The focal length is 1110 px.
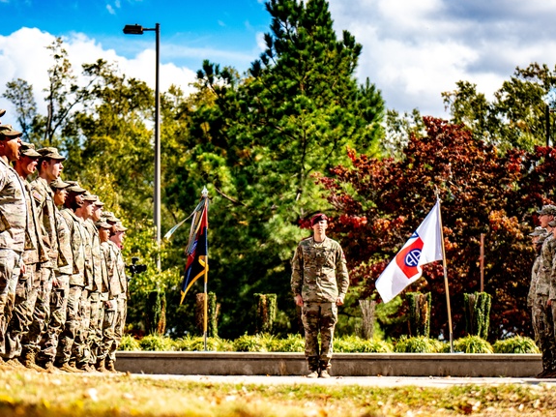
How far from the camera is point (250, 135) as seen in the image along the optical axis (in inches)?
1634

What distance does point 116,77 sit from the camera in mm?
55832

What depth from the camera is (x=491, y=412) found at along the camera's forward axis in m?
8.51

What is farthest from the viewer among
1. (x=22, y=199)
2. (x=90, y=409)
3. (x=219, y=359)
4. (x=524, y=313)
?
(x=524, y=313)

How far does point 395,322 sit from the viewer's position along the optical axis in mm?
37264

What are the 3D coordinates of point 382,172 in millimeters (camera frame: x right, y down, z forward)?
(3354, -1150, 35449)

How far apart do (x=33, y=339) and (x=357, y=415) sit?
37.6 ft

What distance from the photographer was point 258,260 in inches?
1588

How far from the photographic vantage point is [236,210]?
138 feet

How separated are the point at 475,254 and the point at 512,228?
1.57 metres

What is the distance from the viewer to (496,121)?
55.2 meters

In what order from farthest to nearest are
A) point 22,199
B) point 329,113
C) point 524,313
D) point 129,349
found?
point 329,113 > point 524,313 > point 129,349 > point 22,199

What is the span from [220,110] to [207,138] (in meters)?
5.87

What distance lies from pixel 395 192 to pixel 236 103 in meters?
12.8

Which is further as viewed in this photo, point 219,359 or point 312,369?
point 219,359

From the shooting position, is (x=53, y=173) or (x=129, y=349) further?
(x=129, y=349)

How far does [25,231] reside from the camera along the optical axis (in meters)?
14.8

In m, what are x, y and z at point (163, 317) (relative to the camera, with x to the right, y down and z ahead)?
(-3.37, 3.23, 32.70)

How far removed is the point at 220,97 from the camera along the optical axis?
4801cm

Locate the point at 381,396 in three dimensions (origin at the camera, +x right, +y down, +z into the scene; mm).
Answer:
(970, 1759, 10293)

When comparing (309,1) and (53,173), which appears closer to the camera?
(53,173)

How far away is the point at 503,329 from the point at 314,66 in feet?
45.8

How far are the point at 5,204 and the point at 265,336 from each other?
1554 centimetres
